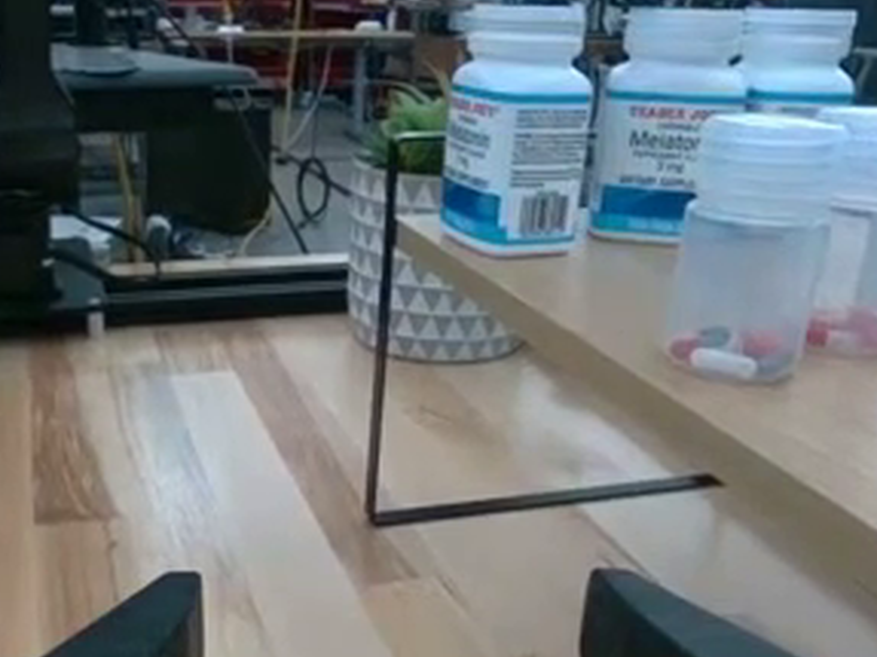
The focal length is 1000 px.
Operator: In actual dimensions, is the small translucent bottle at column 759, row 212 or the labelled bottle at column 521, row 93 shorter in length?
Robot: The small translucent bottle
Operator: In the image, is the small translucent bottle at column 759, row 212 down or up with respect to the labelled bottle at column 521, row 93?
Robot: Down
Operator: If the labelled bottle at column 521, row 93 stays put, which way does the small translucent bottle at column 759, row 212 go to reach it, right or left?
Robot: Left
